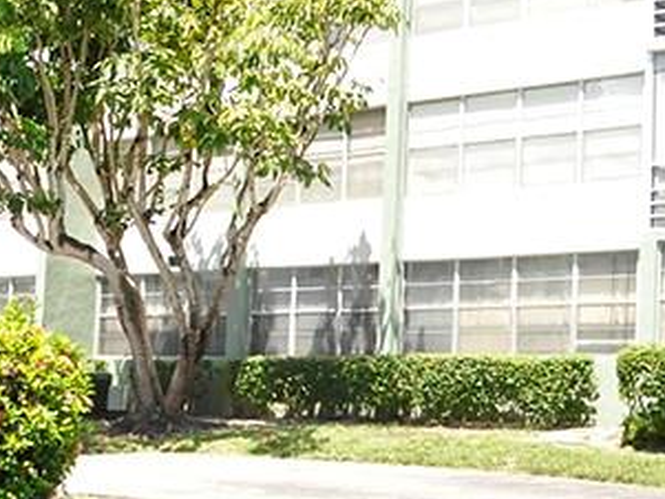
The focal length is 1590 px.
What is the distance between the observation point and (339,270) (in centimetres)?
2736

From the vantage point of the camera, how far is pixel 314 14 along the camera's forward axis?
23.4 metres

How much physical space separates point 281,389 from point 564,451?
786 cm

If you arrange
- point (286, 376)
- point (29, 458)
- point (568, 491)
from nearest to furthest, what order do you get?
point (29, 458) → point (568, 491) → point (286, 376)

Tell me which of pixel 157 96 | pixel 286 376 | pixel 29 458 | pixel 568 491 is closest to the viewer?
pixel 29 458

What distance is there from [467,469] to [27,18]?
8823 millimetres

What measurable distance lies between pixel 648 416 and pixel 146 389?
8139mm

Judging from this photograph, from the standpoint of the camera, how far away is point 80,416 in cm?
1282

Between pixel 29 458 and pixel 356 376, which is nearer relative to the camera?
pixel 29 458

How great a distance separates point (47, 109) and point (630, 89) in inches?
342

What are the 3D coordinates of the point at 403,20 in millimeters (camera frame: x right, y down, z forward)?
(1141, -3686, 25690)

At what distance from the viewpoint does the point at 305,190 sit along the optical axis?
27.9 metres

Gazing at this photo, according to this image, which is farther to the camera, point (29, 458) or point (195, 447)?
point (195, 447)

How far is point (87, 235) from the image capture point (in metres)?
30.6

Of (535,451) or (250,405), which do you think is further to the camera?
(250,405)

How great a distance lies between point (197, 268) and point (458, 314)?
5557mm

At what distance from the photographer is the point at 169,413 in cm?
2536

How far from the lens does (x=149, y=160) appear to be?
24.4m

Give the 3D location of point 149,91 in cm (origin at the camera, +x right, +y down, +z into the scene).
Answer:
(-259, -223, 2234)

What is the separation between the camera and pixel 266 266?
28359mm

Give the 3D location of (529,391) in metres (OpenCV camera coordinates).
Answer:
(2.84, 2.06, 23.86)

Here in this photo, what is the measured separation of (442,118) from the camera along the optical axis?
26.2 metres

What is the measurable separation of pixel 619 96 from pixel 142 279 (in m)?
10.2
